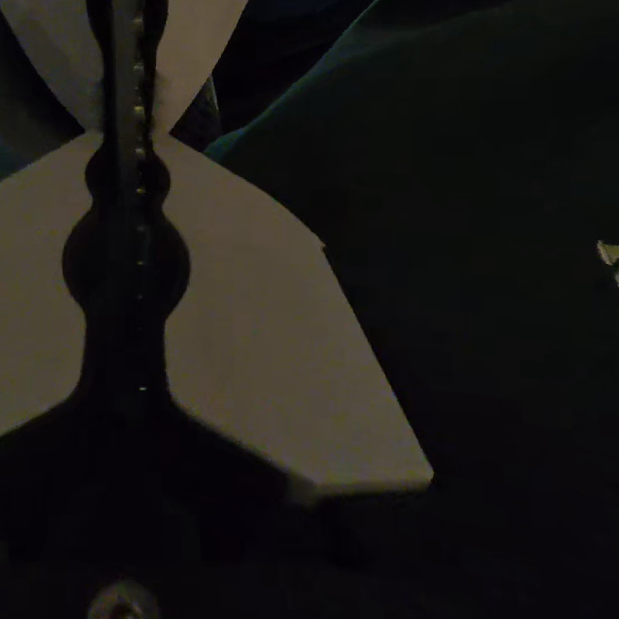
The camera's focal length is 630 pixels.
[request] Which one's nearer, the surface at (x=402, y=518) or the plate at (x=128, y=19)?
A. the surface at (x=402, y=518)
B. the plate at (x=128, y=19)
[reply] A. the surface at (x=402, y=518)
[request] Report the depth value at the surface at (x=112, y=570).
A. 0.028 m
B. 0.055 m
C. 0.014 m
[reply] B. 0.055 m
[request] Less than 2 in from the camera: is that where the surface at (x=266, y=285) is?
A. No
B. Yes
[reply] A. No
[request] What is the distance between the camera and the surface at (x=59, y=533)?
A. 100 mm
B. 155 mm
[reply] B. 155 mm
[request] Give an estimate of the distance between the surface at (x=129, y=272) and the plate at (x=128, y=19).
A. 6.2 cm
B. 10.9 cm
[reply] A. 6.2 cm
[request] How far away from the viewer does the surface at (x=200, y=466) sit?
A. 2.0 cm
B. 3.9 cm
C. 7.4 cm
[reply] C. 7.4 cm
